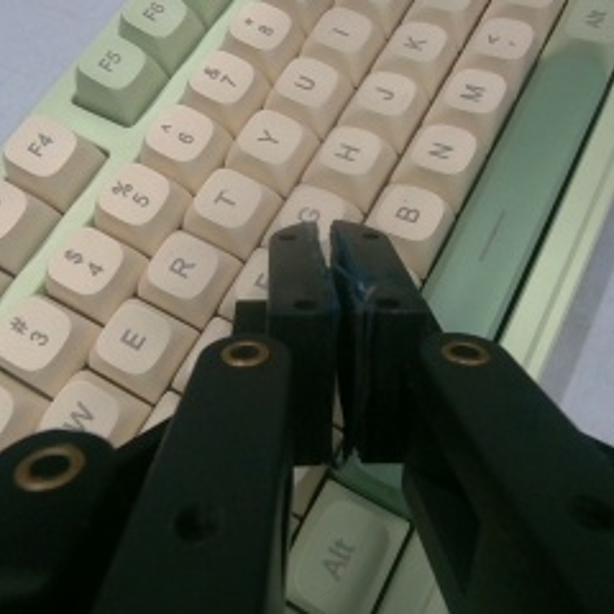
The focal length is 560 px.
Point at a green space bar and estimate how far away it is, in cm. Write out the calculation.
Pixel: (507, 203)
Edge pixels: (496, 143), (569, 175)
Span in the image = √((569 − 496)² + (175 − 143)²) = 80 px
Real span ≈ 1.8 cm
Distance from the camera = focal length × real span / span in the image = 560 × 1.8 / 80 = 12.6 cm
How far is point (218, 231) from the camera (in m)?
0.124
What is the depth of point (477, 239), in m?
0.119
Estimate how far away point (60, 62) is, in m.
0.197
